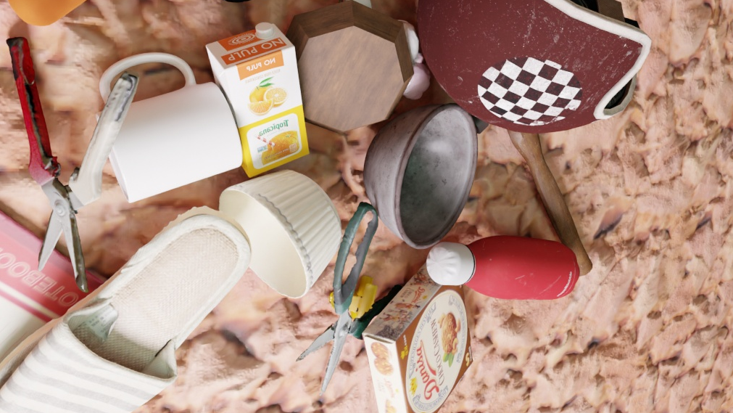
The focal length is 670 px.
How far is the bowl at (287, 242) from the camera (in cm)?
59.8
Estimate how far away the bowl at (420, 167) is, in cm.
66.0
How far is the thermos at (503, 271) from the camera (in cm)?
75.1
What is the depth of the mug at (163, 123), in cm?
53.4
